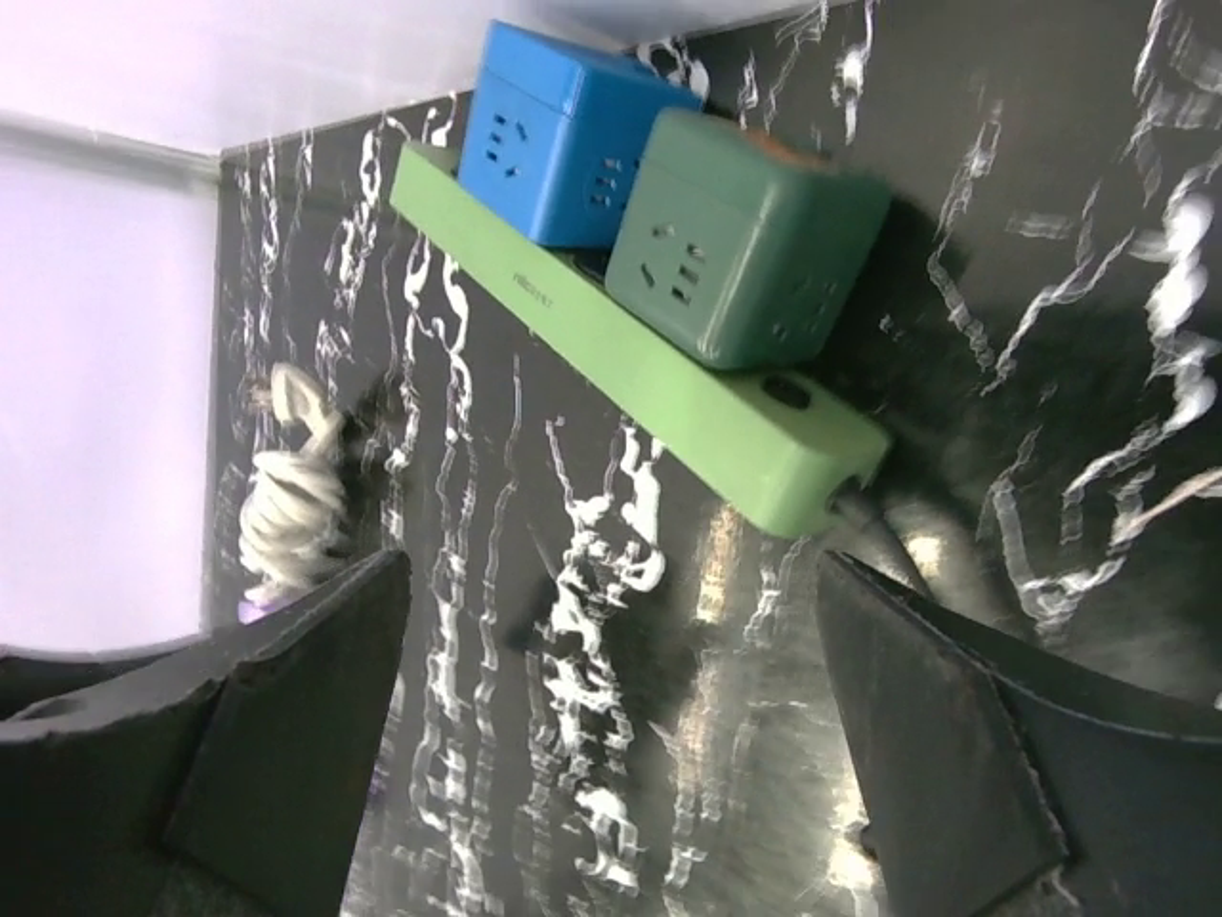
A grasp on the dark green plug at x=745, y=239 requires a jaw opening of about 7.1cm.
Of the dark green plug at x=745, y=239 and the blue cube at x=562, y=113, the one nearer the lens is the dark green plug.
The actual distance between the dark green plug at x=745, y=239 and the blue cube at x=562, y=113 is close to 8.5cm.
